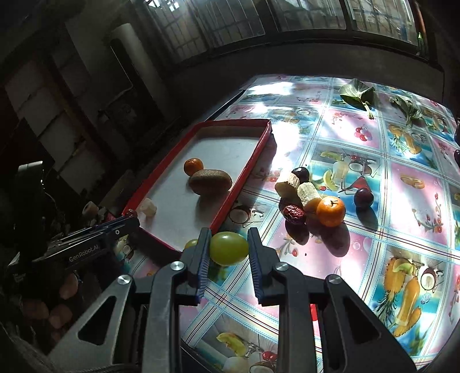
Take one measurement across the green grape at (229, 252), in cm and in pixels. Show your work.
Physical size ≈ 2.3 cm
Edges: (229, 231), (229, 266)
Size in the image = 266 - 231 = 35 px
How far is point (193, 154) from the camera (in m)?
0.39
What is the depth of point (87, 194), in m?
1.53
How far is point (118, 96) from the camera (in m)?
1.25
